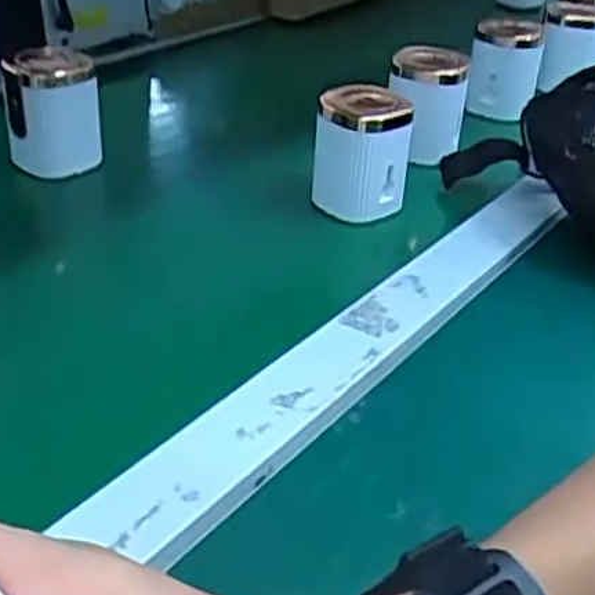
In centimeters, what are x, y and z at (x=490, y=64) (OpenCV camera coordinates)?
(15.8, -19.1, 70.1)

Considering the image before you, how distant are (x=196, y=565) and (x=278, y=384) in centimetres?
10.4

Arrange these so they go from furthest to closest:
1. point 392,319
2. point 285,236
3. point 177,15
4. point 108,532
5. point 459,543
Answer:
point 177,15, point 285,236, point 392,319, point 108,532, point 459,543

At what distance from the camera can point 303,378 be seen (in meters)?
0.404

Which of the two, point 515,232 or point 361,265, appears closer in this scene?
point 515,232

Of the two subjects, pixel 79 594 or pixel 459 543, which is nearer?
pixel 79 594

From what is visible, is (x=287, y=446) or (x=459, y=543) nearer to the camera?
(x=459, y=543)

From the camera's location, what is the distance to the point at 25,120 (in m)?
0.570

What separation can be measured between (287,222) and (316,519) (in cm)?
28.1

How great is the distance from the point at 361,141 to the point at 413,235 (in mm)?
124

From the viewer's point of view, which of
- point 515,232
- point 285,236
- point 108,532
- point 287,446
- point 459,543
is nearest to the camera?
point 459,543

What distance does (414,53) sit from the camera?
62.0 centimetres

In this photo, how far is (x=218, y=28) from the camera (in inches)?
37.64

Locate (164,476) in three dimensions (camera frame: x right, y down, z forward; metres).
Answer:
(-0.053, 0.072, 0.347)

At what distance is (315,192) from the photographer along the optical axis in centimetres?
56.6

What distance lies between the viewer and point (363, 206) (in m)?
0.548

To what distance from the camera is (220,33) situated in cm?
95.5

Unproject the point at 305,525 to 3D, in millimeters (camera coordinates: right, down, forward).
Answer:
(3, 88, 336)

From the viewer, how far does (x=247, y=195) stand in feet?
1.967

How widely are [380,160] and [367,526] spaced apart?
0.265 meters

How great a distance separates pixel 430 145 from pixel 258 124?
41.0 cm

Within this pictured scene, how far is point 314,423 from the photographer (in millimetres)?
385

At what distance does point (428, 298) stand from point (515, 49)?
1.007 ft
